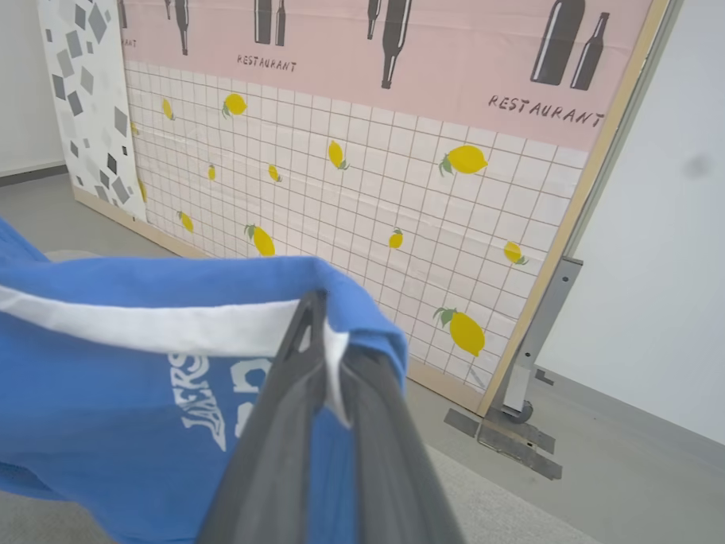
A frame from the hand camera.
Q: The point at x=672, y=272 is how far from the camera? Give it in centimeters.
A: Roughly 81.7 centimeters.
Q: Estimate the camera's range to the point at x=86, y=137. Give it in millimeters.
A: Roughly 1368 millimeters from the viewpoint.
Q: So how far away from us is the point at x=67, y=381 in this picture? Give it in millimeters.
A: 144 millimeters from the camera.
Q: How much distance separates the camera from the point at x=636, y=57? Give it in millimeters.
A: Close to 589 millimeters.
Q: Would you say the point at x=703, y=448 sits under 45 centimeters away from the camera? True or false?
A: False.
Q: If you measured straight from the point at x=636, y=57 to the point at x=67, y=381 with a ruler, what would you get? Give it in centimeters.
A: Straight line: 76.2 centimeters.
